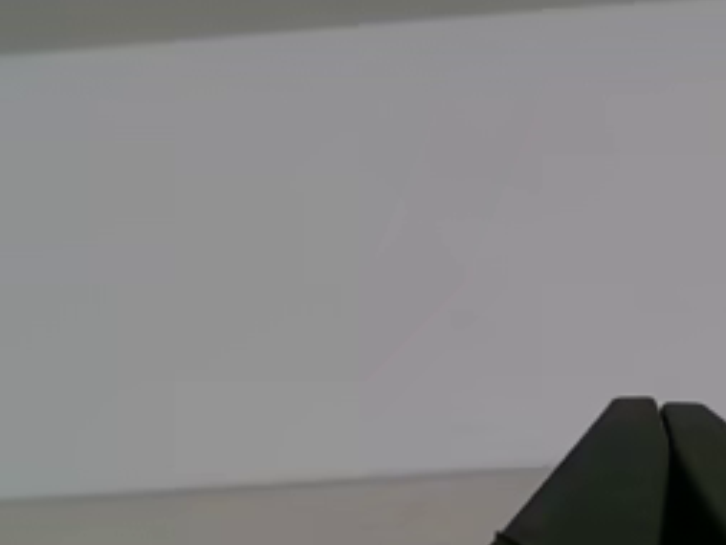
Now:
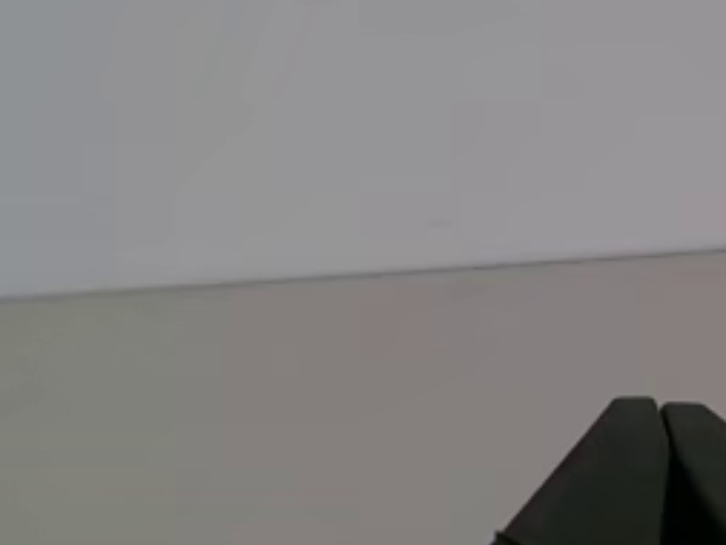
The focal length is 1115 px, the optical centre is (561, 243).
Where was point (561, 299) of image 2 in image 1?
hidden
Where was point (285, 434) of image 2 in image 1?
out of view
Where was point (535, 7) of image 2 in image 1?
[545, 219]
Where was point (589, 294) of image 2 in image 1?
hidden
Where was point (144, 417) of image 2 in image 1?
out of view
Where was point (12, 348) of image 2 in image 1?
out of view
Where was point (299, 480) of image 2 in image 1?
out of view
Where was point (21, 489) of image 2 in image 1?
out of view
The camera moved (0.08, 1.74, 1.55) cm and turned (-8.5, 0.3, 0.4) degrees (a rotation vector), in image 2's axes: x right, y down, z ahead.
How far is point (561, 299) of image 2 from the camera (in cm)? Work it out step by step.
In image 1: hidden, so can't triangulate
Depth by eye ≈ 53.5 cm
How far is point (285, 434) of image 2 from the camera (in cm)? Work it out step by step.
In image 1: out of view, so can't triangulate
Depth by eye ≈ 47.7 cm
